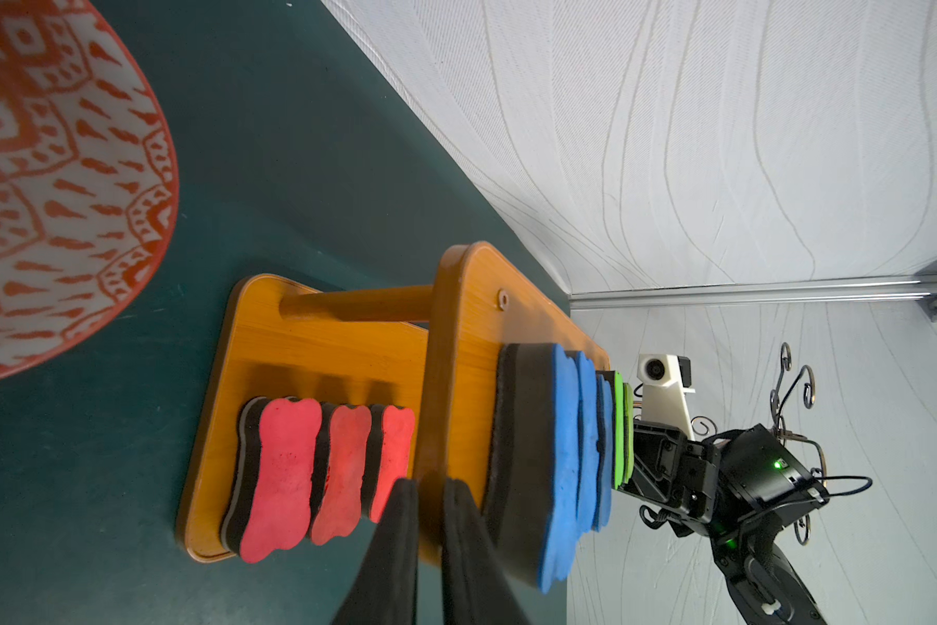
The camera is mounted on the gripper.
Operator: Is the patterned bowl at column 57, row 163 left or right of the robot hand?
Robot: left
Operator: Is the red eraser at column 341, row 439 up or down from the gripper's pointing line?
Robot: down
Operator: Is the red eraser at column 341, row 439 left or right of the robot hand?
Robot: left
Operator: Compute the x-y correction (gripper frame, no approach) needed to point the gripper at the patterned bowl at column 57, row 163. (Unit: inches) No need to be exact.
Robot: left: 5 inches, up: 3 inches
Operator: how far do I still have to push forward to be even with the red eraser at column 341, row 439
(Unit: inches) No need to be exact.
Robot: about 4 inches
